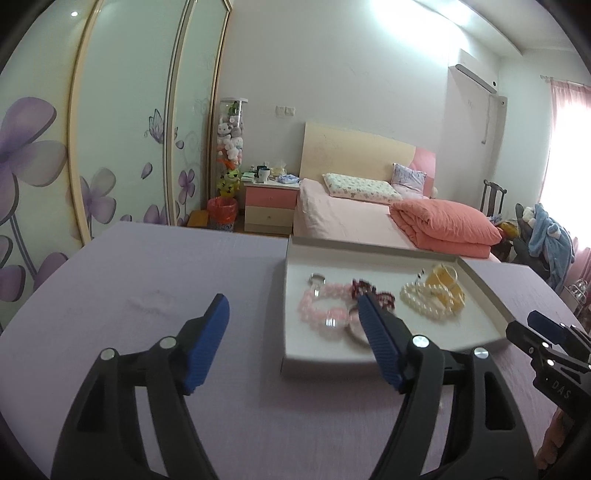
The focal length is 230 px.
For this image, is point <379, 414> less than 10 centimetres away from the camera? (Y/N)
N.
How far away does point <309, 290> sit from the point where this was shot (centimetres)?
26.3 centimetres.
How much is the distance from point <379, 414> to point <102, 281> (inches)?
13.8 inches.
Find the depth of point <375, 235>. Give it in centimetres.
123.6 centimetres.
